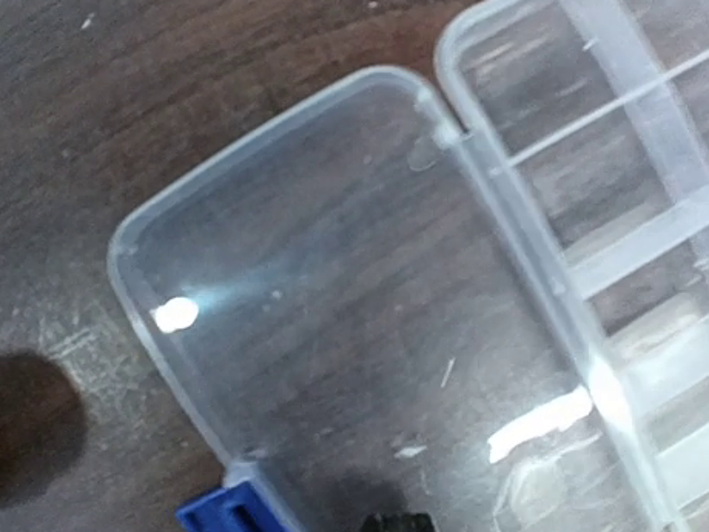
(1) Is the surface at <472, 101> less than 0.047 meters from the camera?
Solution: no
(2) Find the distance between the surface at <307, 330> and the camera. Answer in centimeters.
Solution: ~9.6 centimeters
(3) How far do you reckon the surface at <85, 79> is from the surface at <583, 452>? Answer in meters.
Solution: ~0.131 meters
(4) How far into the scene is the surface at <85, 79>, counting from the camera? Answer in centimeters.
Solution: ~9.3 centimeters
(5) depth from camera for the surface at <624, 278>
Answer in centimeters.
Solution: ~9.8 centimeters
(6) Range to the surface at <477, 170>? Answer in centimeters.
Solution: ~9.7 centimeters
